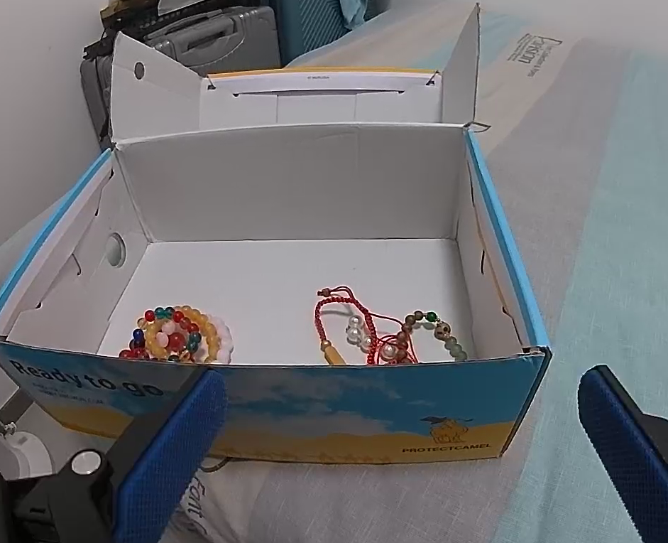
Give the pixel coordinates of the open cardboard box. Return JSON.
Answer:
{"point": [325, 414]}
